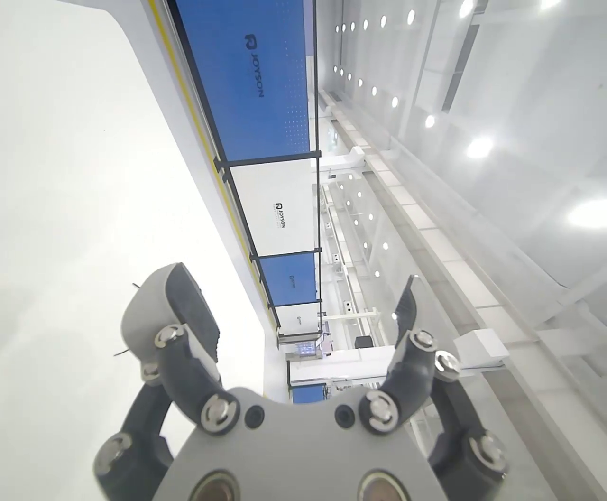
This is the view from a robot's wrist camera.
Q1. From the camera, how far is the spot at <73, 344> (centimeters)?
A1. 18.7

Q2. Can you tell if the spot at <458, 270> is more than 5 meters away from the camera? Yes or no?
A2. no

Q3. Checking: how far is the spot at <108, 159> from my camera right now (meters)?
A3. 0.243

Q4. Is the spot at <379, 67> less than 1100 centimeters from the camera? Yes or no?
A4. yes

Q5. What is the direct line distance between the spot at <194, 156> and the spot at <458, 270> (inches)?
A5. 145.0

